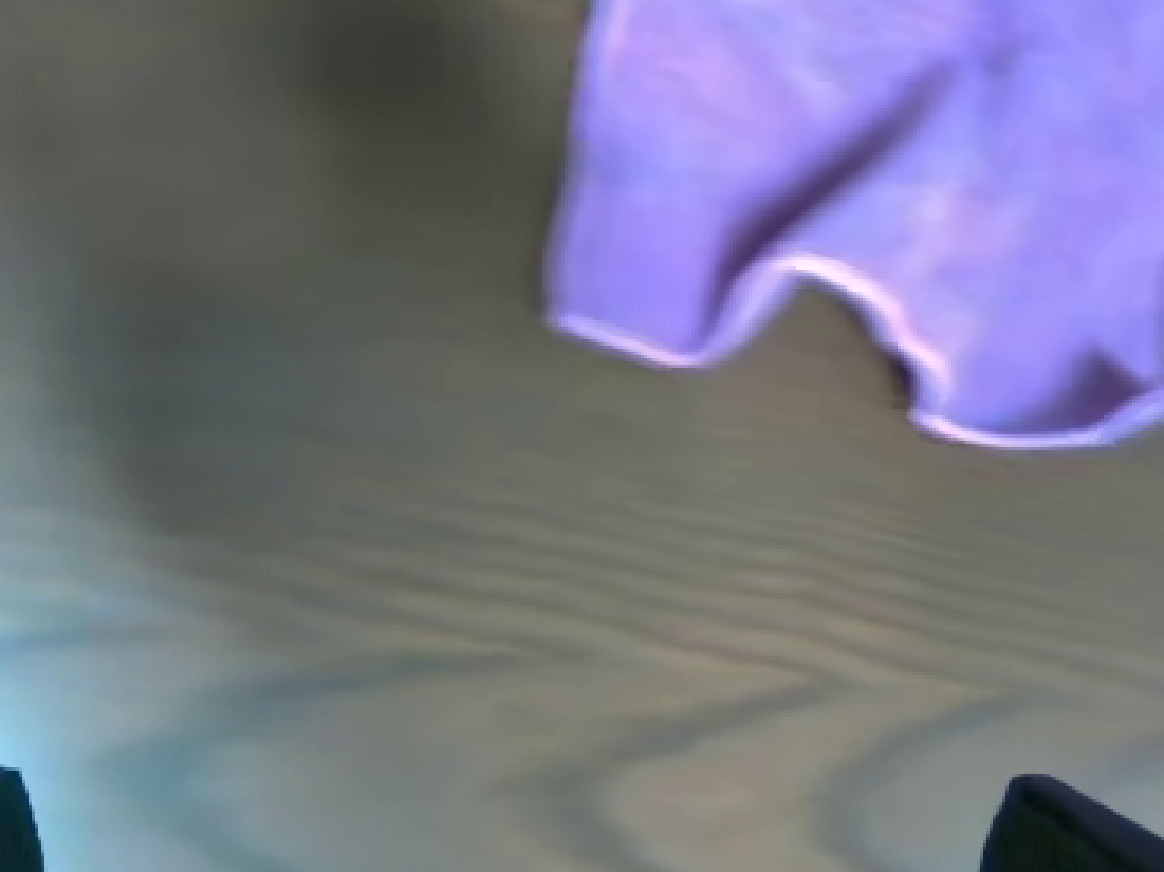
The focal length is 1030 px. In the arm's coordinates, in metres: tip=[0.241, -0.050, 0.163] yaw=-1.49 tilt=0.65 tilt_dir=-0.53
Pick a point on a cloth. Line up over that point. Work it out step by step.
Cloth: at (908, 144)
Going straight down, the gripper lands at: (210, 631)
Gap right in the image ≈ 0.193 m
Gap up in the image ≈ 0.143 m
Image right, in the arm's axes = (cos(yaw), sin(yaw)) = (cos(-1.49), sin(-1.49)) = (0.081, -0.997)
Image up, in the arm's axes = (-sin(yaw), cos(yaw)) = (0.997, 0.081)
Move = gap right × image right + gap up × image up = 0.193 × (0.081, -0.997) + 0.143 × (0.997, 0.081) = (0.158, -0.181) m
Goal = tip + move = (0.241, -0.050) + (0.158, -0.181) = (0.399, -0.231) m
Distance to move = √(0.158² + (-0.181)²) = 0.240 m
Lined up already (within 0.02 m)? 0.240 ≥ 0.02, so no
